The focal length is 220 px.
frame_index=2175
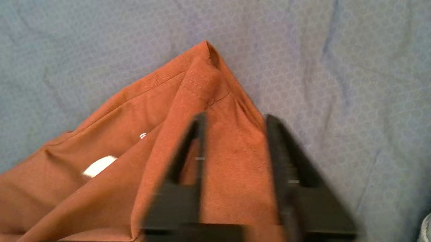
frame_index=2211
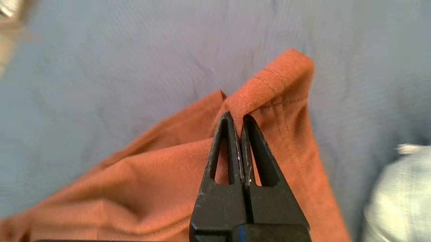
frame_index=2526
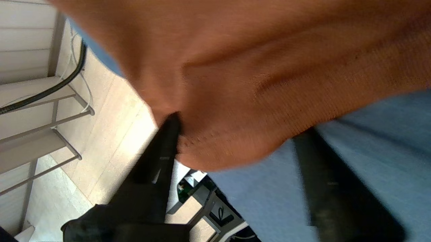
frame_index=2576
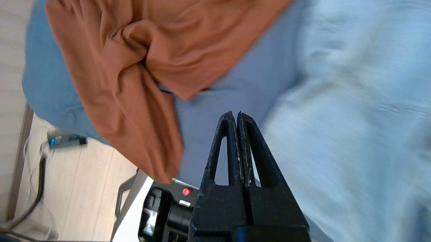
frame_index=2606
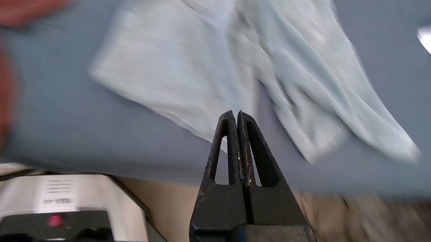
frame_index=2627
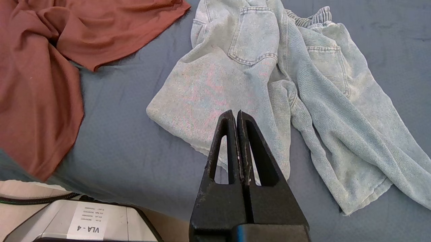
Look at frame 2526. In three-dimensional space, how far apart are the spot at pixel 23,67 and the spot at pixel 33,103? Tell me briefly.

My estimate is 0.202 m.

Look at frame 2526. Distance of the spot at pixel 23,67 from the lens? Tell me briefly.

Approximately 1.093 m.

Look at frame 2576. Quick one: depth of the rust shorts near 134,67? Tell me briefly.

0.377 m from the camera.

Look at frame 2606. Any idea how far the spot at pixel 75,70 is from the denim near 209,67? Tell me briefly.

Around 0.194 m.

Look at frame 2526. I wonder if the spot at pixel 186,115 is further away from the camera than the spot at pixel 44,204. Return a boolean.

False

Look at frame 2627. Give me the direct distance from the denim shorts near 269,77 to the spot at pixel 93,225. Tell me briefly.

I get 0.668 m.

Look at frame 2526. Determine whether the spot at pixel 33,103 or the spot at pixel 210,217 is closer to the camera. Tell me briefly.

That's the spot at pixel 210,217.

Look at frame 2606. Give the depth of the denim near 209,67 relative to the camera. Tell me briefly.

I'd estimate 0.320 m.

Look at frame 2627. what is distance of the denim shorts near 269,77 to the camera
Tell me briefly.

Around 0.359 m.

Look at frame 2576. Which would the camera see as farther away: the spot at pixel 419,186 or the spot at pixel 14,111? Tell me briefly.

Looks like the spot at pixel 14,111.

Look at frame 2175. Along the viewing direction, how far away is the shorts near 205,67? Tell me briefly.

Looks like 0.173 m.

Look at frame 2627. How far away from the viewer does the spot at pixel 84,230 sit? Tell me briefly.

0.628 m, roughly.

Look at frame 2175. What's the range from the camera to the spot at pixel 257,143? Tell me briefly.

The spot at pixel 257,143 sits about 0.174 m away.

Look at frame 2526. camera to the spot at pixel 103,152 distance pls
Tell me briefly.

Depth: 1.329 m.

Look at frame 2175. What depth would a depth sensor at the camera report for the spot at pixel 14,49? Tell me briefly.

I'd say 0.226 m.

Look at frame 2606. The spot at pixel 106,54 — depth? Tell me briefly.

Approximately 0.304 m.

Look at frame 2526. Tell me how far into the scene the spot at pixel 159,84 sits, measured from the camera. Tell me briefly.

About 0.115 m.

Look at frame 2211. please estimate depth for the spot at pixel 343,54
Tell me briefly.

Looks like 0.254 m.

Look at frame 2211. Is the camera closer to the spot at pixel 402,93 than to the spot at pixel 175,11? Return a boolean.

True

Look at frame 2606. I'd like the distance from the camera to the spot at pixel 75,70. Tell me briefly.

That's 0.313 m.

